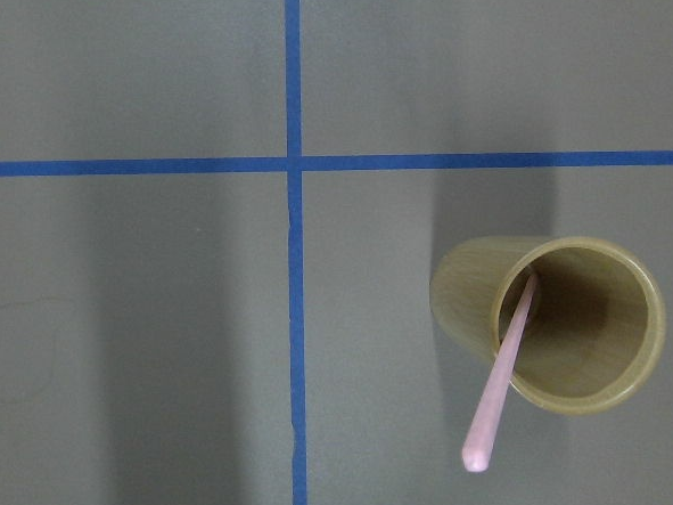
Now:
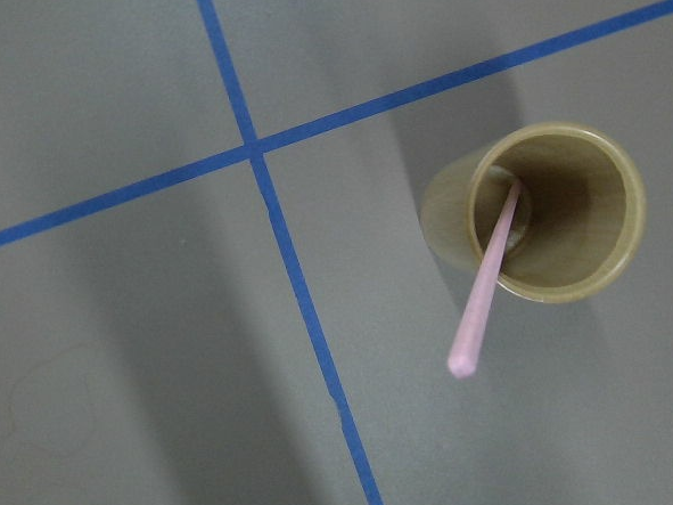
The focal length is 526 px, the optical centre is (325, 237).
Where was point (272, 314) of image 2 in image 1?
[261, 327]
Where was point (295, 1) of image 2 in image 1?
[379, 38]
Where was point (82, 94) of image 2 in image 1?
[146, 57]
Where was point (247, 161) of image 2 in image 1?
[285, 173]
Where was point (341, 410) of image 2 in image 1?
[296, 442]
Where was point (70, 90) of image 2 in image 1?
[134, 49]
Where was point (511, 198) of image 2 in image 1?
[528, 292]
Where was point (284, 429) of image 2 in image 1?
[235, 443]
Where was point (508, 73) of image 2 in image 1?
[554, 171]
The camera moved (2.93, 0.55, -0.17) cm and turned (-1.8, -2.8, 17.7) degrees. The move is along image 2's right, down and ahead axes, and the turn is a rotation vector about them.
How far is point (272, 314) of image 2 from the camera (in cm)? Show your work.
In image 1: (261, 327)
Lens distortion: small
With the camera's turn undone = (261, 327) rotated by (1.8, 2.8, -17.7) degrees = (314, 321)
Parallax in x = 314 - 272 = 42 px
Pixels from centre = 314 - 325 = -11 px
Depth = (focal length × move right - pixels from centre × move ahead) / parallax = (526 × 2.93 - (-11) × (-0.17)) / 42 = (1541.18 - 1.87) / 42 = 1539.31 / 42 = 36.7 cm
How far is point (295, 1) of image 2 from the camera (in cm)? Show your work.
In image 1: (379, 38)
Lens distortion: small
With the camera's turn undone = (379, 38) rotated by (1.8, 2.8, -17.7) degrees = (339, 7)
Parallax in x = 339 - 295 = 44 px
Pixels from centre = 339 - 325 = 14 px
Depth = (focal length × move right - pixels from centre × move ahead) / parallax = (526 × 2.93 - 14 × (-0.17)) / 44 = (1541.18 - (-2.38)) / 44 = 1543.56 / 44 = 35.1 cm
